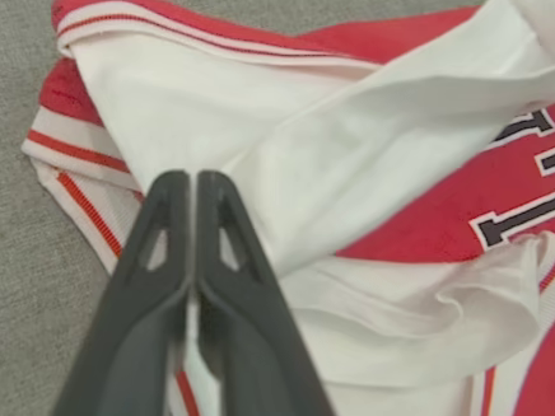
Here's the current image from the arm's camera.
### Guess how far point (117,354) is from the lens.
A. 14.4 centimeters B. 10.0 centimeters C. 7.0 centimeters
C.

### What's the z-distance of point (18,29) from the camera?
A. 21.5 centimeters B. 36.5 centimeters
A.

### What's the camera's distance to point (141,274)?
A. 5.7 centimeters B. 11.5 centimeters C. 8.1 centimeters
C.

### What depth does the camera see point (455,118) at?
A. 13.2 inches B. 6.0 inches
B.

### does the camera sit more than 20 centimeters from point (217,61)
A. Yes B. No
B.

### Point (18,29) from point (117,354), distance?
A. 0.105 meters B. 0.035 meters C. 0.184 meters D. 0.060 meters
C.

